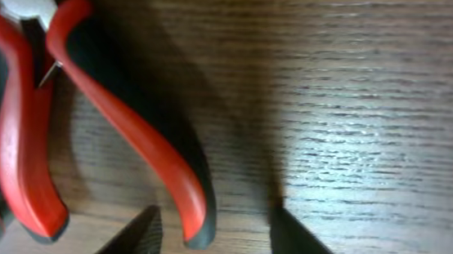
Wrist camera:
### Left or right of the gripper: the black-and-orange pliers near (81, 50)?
left

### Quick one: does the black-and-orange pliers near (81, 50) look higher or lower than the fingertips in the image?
higher

